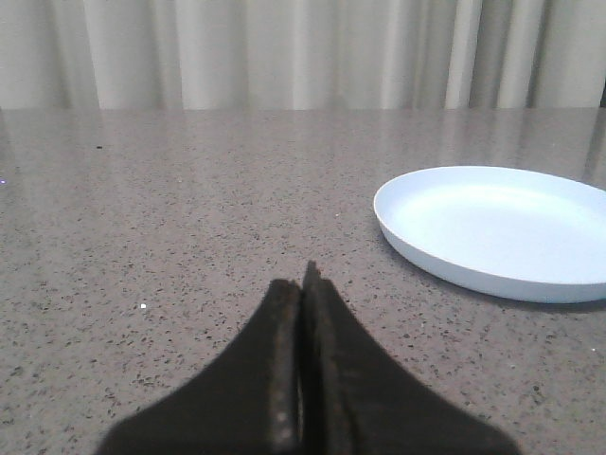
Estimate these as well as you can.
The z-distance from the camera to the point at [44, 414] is 192 mm.
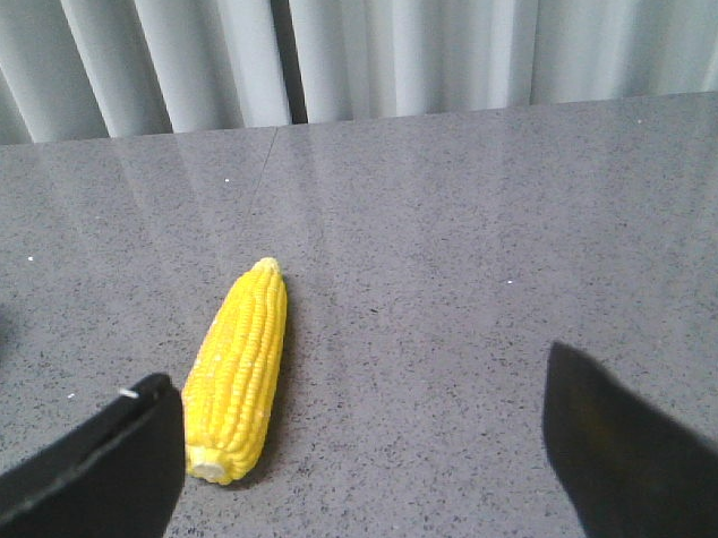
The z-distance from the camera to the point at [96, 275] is 481 mm.
